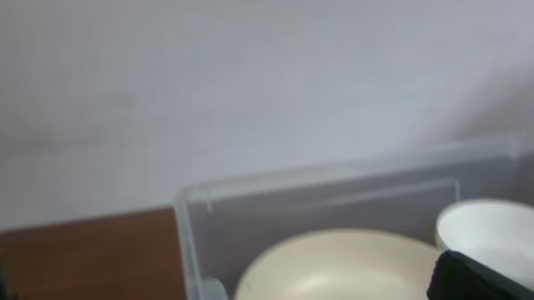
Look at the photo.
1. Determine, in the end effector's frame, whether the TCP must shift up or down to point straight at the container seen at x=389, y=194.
down
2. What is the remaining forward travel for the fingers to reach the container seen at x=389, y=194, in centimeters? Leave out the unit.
29.7
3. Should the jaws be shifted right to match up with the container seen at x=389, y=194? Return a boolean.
True
